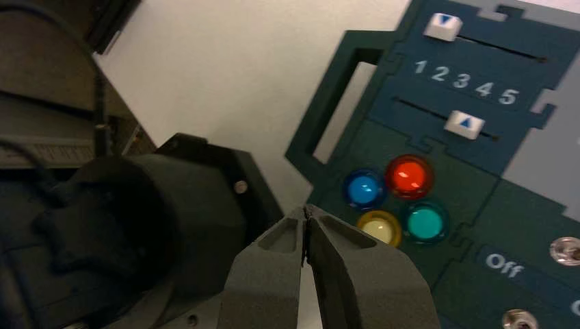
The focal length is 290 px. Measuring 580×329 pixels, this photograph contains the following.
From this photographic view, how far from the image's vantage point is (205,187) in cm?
20.7

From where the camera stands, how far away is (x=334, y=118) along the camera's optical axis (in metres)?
0.297

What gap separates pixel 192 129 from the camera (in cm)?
39.9

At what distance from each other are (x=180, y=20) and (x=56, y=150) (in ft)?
4.380

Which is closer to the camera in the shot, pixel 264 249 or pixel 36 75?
pixel 264 249

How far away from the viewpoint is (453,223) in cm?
19.9

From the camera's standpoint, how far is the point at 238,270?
0.245 ft

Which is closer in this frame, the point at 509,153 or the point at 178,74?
the point at 509,153

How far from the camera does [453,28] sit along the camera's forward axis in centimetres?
19.5

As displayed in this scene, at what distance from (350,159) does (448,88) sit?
8.5 centimetres

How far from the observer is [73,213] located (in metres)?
0.158

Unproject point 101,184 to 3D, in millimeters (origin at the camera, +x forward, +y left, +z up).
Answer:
(181, 117, -14)

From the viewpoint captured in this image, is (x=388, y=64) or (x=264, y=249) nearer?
(x=264, y=249)

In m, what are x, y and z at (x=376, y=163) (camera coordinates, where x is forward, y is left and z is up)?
(0.222, -0.067, -0.001)

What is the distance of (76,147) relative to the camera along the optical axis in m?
1.442

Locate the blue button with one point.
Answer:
(362, 188)

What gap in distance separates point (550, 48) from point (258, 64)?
28.0 centimetres

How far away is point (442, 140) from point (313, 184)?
101 mm
